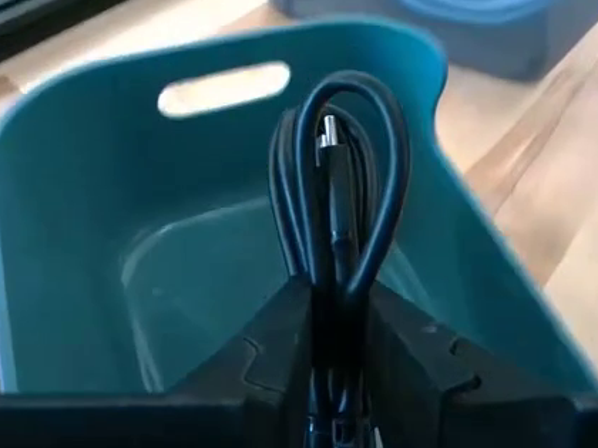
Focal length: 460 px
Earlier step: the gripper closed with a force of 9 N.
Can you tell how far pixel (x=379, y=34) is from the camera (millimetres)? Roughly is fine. About 159 millimeters.
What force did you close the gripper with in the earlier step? I closed the gripper with a force of 9 N.
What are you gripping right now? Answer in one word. Cable
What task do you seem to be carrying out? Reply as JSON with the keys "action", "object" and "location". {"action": "move", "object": "bundled black cable", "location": "over the teal bin"}
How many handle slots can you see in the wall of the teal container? There is one handle slot visible.
